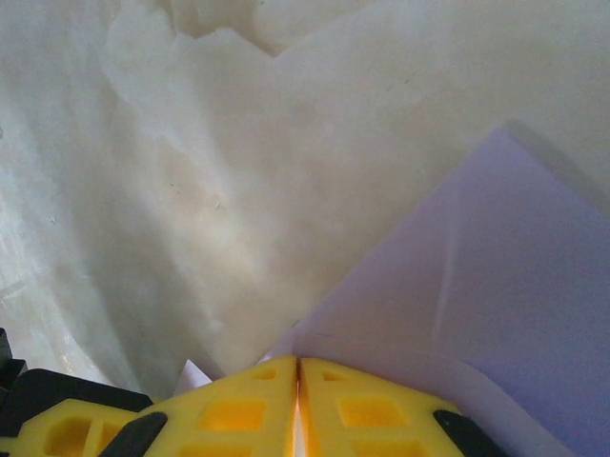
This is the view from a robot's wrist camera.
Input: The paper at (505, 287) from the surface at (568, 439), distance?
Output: They're about 1.0 inches apart.
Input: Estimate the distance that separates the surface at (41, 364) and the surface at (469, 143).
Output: My estimate is 9.6 inches.
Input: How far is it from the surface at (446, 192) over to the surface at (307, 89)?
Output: Around 1.4 inches, point to point.
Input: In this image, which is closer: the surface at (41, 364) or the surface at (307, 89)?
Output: The closer one is the surface at (307, 89).
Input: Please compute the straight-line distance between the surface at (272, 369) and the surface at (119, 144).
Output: Straight line: 3.5 inches.
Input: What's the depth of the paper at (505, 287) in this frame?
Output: Maybe 2.5 inches.
